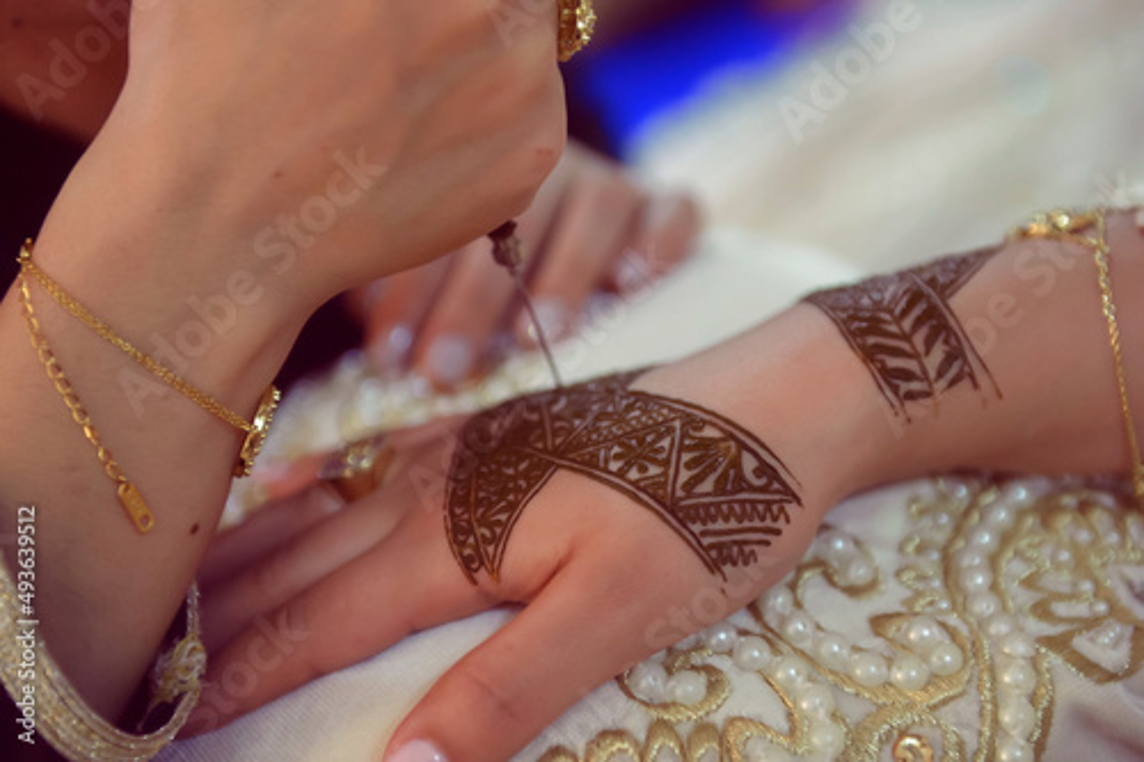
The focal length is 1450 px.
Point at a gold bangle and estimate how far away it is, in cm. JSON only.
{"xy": [163, 371], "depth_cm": 26.3}
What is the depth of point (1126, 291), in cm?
30.0
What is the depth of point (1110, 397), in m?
0.300
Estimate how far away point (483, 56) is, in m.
0.262
